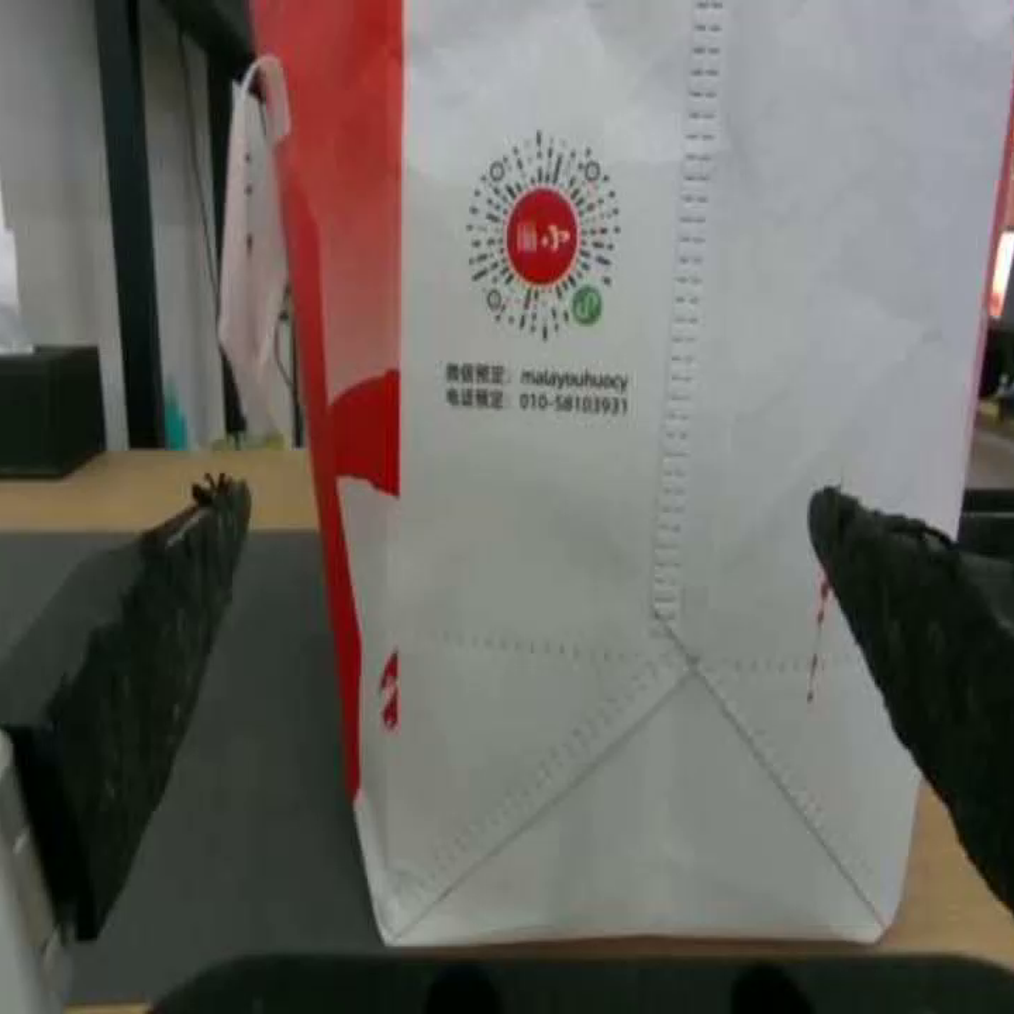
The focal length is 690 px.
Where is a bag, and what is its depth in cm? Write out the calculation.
Location: (640, 265)
Edge pixels: (314, 472), (964, 472)
Size in pixels = 964 − 314 = 650 px
Physical size ≈ 22.1 cm
Distance = focal length × physical size ÷ size in pixels = 690 × 22.1 ÷ 650 = 23.5 cm
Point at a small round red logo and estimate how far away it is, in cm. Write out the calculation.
Location: (541, 223)
Edge pixels: (506, 236), (576, 236)
Size in pixels = 576 − 506 = 70 px
Physical size ≈ 2.2 cm
Distance = focal length × physical size ÷ size in pixels = 690 × 2.2 ÷ 70 = 21.7 cm
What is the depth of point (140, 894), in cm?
27.4
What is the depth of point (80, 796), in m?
0.078
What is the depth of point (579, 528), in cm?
22.6
